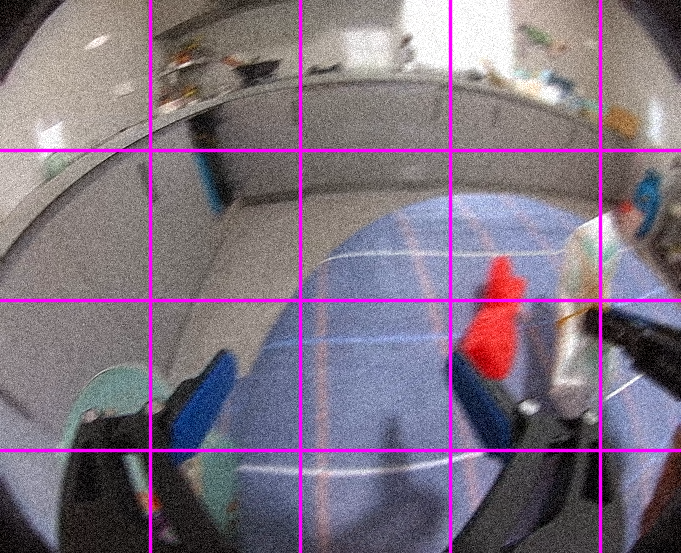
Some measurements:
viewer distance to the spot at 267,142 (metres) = 1.37
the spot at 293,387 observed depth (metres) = 0.16
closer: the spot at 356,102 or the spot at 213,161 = spot at 356,102
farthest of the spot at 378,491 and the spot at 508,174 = spot at 508,174
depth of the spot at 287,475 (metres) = 0.12
